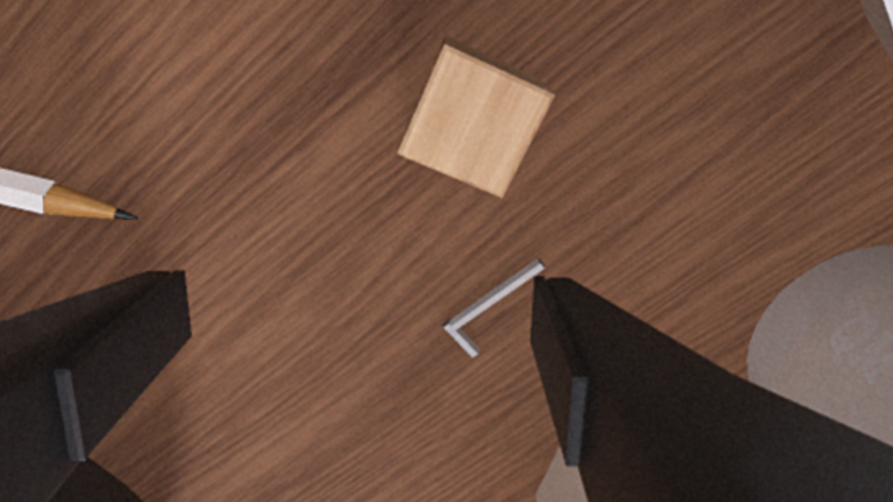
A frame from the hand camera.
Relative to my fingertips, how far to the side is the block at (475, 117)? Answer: Right 23 millimetres.
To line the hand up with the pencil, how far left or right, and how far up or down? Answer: Left 93 millimetres and up 14 millimetres.
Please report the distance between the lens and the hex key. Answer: ~157 millimetres.
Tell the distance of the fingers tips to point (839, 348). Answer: ~119 millimetres.
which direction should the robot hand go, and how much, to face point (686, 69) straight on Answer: Right 78 millimetres and up 44 millimetres.
